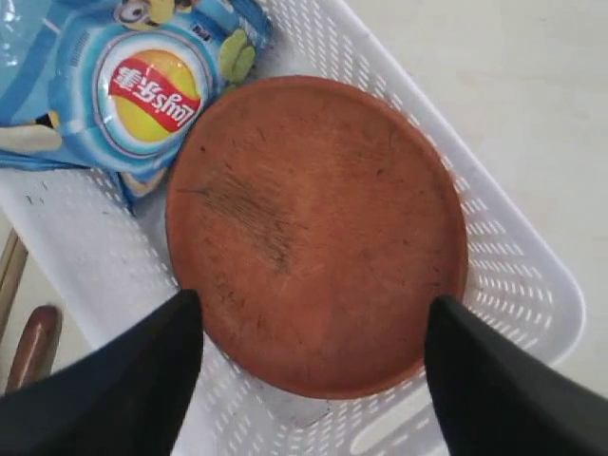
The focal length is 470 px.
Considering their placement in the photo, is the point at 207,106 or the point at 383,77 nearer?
the point at 383,77

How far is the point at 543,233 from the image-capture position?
0.24 metres

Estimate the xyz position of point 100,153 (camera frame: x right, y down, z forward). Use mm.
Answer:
(-83, -23, 192)

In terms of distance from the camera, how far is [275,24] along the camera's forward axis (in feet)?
0.83

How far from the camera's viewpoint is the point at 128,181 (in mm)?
231

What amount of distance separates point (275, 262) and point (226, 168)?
5.3 centimetres

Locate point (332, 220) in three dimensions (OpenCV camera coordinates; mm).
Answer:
(14, 5, 221)

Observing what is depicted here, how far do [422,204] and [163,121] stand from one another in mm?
116

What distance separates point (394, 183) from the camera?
0.647 feet

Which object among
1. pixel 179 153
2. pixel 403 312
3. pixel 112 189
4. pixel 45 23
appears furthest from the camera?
pixel 112 189

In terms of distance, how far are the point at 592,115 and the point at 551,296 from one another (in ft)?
0.31

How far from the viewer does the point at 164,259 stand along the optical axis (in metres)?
0.26

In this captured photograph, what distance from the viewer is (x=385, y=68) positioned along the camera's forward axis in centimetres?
17.8

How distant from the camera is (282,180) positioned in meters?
0.23

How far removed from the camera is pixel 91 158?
7.57 inches

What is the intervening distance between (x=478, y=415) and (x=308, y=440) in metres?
0.18

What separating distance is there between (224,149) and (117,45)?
6.7 centimetres

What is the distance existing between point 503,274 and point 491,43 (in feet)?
0.40

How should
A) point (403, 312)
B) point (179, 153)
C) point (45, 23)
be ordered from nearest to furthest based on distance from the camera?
point (45, 23) < point (403, 312) < point (179, 153)

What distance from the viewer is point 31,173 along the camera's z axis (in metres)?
0.20

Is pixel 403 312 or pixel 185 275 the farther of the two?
pixel 185 275

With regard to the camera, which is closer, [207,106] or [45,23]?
[45,23]

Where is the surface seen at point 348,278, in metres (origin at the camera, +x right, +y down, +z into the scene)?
(0.021, 0.032, 0.219)
